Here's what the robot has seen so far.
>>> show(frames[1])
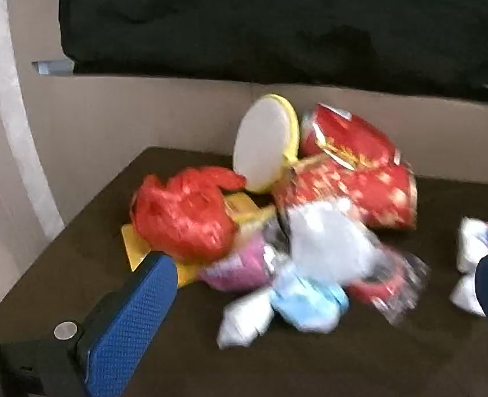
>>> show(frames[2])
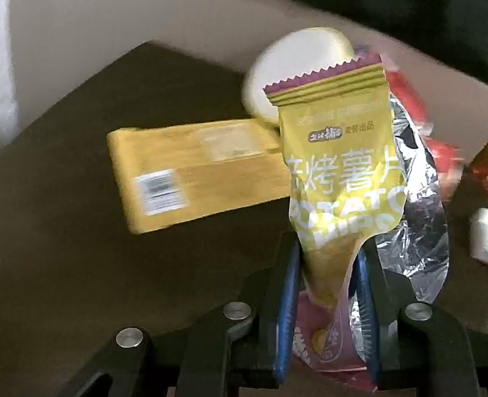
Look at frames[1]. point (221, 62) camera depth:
38.6 centimetres.
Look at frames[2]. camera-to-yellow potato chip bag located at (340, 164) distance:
9.8 centimetres.
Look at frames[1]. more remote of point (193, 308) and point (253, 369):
Point (193, 308).
